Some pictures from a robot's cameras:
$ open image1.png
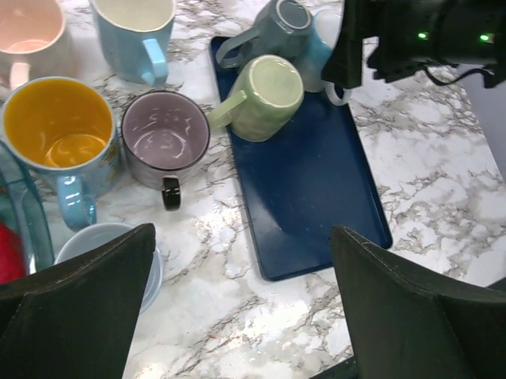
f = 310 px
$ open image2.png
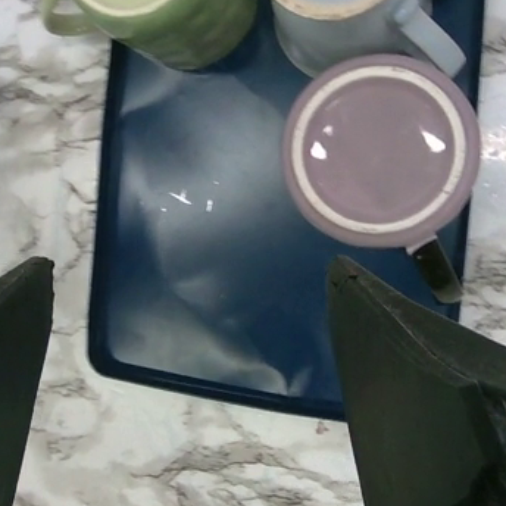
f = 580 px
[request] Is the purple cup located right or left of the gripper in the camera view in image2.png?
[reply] Right.
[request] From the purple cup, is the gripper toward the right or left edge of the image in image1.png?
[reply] Right.
